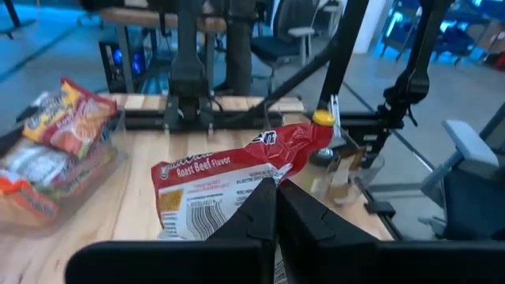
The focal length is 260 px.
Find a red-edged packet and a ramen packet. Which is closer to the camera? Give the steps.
Red-edged packet: pixel (206, 184), depth ≈ 12.2 cm
Ramen packet: pixel (65, 125), depth ≈ 41.3 cm
Depths: 12.2 < 41.3
Closer to the camera: red-edged packet
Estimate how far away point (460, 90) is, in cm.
361.1
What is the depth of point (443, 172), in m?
1.065
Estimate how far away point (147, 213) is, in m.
0.440
